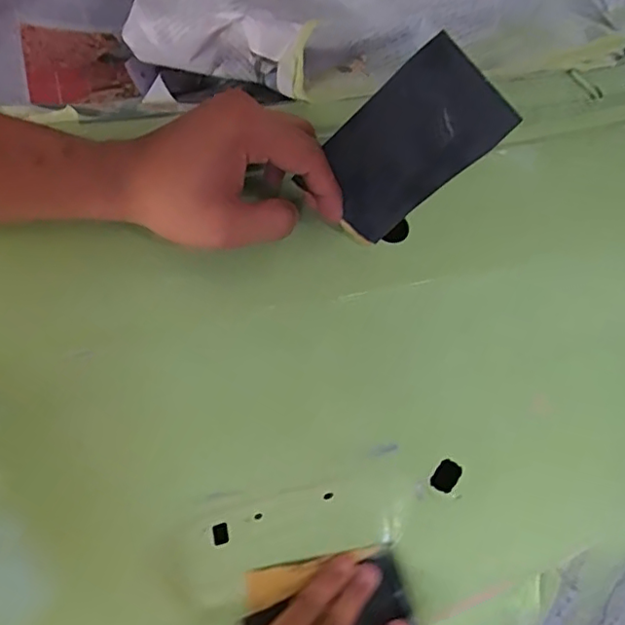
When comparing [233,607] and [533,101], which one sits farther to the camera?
[533,101]

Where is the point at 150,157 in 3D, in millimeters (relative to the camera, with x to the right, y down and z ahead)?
(-86, -83, 319)

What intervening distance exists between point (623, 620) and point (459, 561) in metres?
0.515

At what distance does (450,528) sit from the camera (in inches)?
17.49

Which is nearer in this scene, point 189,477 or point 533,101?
point 189,477

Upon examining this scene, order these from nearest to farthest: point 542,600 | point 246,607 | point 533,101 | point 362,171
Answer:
point 362,171
point 246,607
point 533,101
point 542,600

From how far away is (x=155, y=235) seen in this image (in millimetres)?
363

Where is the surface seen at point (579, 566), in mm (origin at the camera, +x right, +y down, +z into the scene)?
(287, 273, 653)

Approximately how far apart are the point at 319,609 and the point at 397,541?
71mm

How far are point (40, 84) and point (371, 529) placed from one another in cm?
53.8

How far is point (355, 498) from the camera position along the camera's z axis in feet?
1.375

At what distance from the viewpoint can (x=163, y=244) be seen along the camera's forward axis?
1.202 ft

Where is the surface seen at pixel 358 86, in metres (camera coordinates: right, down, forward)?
(0.036, -0.178, 0.472)

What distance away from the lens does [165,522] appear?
43.4cm

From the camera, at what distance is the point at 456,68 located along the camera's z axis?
0.322 meters

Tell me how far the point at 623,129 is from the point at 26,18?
0.604m

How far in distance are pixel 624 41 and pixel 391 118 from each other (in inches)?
15.72

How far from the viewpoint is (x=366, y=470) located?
417mm

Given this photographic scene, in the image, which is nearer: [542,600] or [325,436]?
[325,436]

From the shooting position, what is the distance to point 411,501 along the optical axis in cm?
43.0

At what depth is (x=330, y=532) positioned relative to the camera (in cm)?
42.2

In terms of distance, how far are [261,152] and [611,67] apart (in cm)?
43.5

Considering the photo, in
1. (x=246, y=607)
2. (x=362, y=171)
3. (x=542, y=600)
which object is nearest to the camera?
(x=362, y=171)
